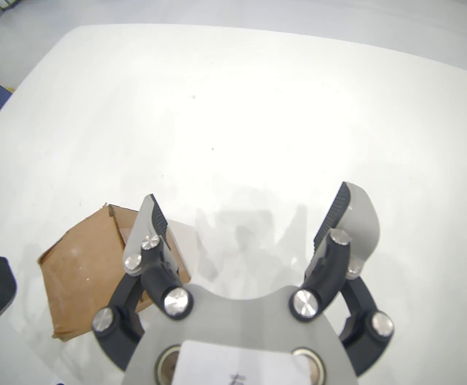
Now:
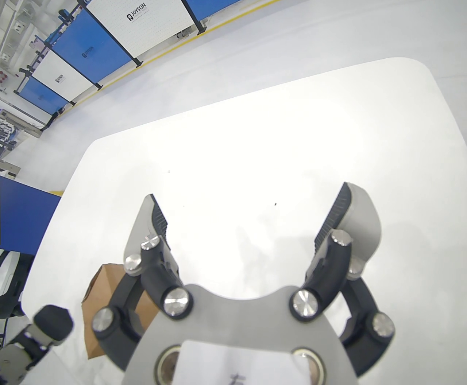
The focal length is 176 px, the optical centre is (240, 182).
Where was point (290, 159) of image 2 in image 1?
[374, 136]
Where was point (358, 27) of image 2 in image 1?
[399, 31]
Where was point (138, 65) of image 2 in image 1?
out of view
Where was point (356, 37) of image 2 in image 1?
[394, 40]
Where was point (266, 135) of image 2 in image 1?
[345, 96]
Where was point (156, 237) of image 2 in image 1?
on the gripper
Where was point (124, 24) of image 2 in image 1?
out of view
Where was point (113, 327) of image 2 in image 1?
on the gripper
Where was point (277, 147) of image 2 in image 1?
[359, 116]
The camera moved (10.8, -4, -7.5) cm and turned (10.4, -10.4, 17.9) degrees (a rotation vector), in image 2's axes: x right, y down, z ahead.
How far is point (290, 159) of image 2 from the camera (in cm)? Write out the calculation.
In image 1: (374, 136)
Lens distortion: small
Corrected for the turn = (374, 136) rotated by (-10.4, 10.4, -17.9) degrees = (403, 116)
Parallax in x = 403 − 290 = 113 px
Pixels from centre = 403 − 240 = 163 px
Depth = (focal length × move right − pixels from centre × move ahead) ÷ parallax = (176 × 10.8 − 163 × (-7.5)) ÷ 113 = (1900.8 − (-1222.5)) ÷ 113 = 3123.3 ÷ 113 = 27.6 cm
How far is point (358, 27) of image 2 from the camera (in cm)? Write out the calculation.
In image 1: (399, 31)
Lens distortion: too large to triangulate
Depth ≈ 127.5 cm
